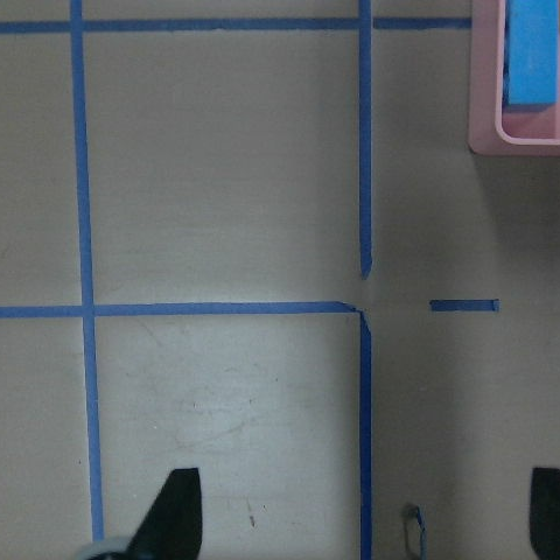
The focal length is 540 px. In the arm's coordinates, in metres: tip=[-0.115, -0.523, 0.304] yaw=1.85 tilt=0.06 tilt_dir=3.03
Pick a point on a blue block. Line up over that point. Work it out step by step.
Blue block: at (532, 54)
Spot straight below the gripper: (336, 328)
Offset right in the picture ≈ 0.156 m
Offset up in the picture ≈ 0.217 m
Picture right, in the arm's axes = (cos(yaw), sin(yaw)) = (cos(1.85), sin(1.85)) = (-0.276, 0.961)
Picture up, in the arm's axes = (-sin(yaw), cos(yaw)) = (-0.961, -0.276)
Move = offset right · picture right + offset up · picture up = 0.156 · (-0.276, 0.961) + 0.217 · (-0.961, -0.276) = (-0.252, 0.090) m
Goal = tip + move = (-0.115, -0.523) + (-0.252, 0.090) = (-0.367, -0.433) m
Distance to move = √((-0.252)² + 0.090²) = 0.268 m
Lined up to begin with (within 0.02 m)? 0.268 ≥ 0.02, so no
